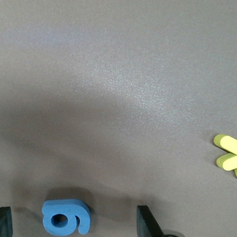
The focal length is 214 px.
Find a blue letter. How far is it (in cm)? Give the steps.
Pixel: (66, 216)
Opposite edges: (42, 218), (90, 216)
Apparent span = √((90 - 42)² + (218 - 216)²) = 48 px
Actual span ≈ 3.3 cm
Depth = focal length × actual span / apparent span = 214 × 3.3 / 48 = 14.7 cm
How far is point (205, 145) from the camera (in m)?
0.147
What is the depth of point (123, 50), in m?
0.139
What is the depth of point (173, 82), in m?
0.142
